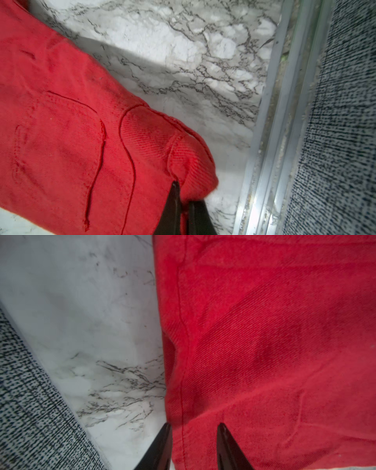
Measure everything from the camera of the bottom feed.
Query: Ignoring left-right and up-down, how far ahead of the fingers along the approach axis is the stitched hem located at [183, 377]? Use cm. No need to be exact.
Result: 2cm.
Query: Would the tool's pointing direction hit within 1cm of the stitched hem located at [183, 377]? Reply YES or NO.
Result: NO.
